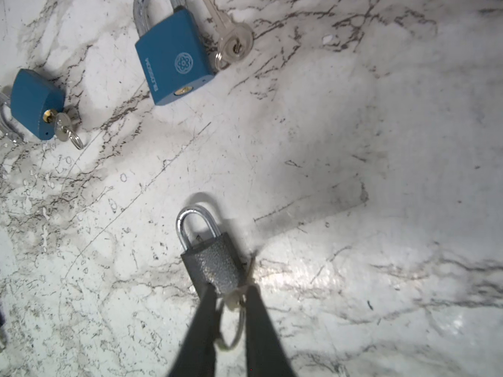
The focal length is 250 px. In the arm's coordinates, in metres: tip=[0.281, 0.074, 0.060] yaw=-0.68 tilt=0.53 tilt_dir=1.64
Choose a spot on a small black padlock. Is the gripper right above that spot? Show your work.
Small black padlock: pixel (212, 262)
Where the gripper would land: (264, 246)
Offset right in the picture ≈ -0.026 m
Offset up in the picture ≈ -0.008 m
Picture right, in the arm's axes = (cos(yaw), sin(yaw)) = (cos(-0.68), sin(-0.68)) = (0.778, -0.629)
Picture up, in the arm's axes = (-sin(yaw), cos(yaw)) = (0.629, 0.778)
Move = offset right × picture right + offset up × picture up = -0.026 × (0.778, -0.629) + (-0.008) × (0.629, 0.778) = (-0.025, 0.010) m
Target = tip + move = (0.281, 0.074) + (-0.025, 0.010) = (0.256, 0.084) m
Length of the move = √((-0.025)² + 0.010²) = 0.027 m
Lined up (within 0.02 m)? 0.027 ≥ 0.02, so no
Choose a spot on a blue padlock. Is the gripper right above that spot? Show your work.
Blue padlock: pixel (172, 53)
Where the gripper would land: (264, 246)
Offset right in the picture ≈ -0.045 m
Offset up in the picture ≈ 0.097 m
Picture right, in the arm's axes = (cos(yaw), sin(yaw)) = (cos(-0.68), sin(-0.68)) = (0.778, -0.629)
Picture up, in the arm's axes = (-sin(yaw), cos(yaw)) = (0.629, 0.778)
Move = offset right × picture right + offset up × picture up = -0.045 × (0.778, -0.629) + 0.097 × (0.629, 0.778) = (0.026, 0.104) m
Target = tip + move = (0.281, 0.074) + (0.026, 0.104) = (0.307, 0.178) m
Length of the move = √(0.026² + 0.104²) = 0.107 m
Lined up (within 0.02 m)? 0.107 ≥ 0.02, so no
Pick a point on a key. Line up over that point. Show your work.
Key: pixel (53, 117)
Where the gripper would land: (264, 246)
Offset right in the picture ≈ -0.153 m
Offset up in the picture ≈ 0.069 m
Picture right, in the arm's axes = (cos(yaw), sin(yaw)) = (cos(-0.68), sin(-0.68)) = (0.778, -0.629)
Picture up, in the arm's axes = (-sin(yaw), cos(yaw)) = (0.629, 0.778)
Move = offset right × picture right + offset up × picture up = -0.153 × (0.778, -0.629) + 0.069 × (0.629, 0.778) = (-0.076, 0.150) m
Target = tip + move = (0.281, 0.074) + (-0.076, 0.150) = (0.205, 0.224) m
Length of the move = √((-0.076)² + 0.150²) = 0.168 m
Lined up before moving (within 0.02 m)? 0.168 ≥ 0.02, so no
